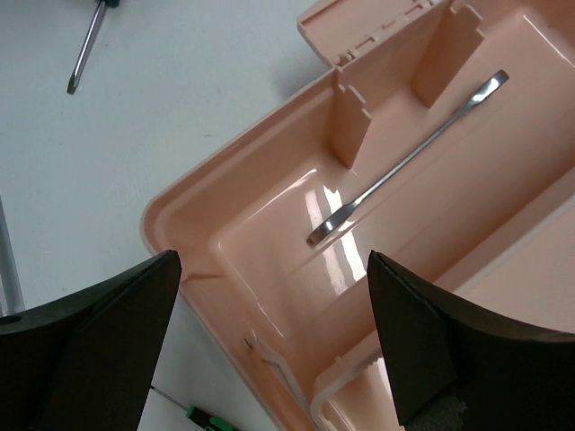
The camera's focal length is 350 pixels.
1. Which one is more in the foreground, the wrench at pixel column 389, row 174 or the spot at pixel column 446, row 312?
The spot at pixel column 446, row 312.
2. How distant is the spot at pixel column 446, row 312 from the wrench at pixel column 389, row 174?
24.9 centimetres.
3. Depth of the spot at pixel column 153, row 194 from the viewer?
32.9 centimetres.
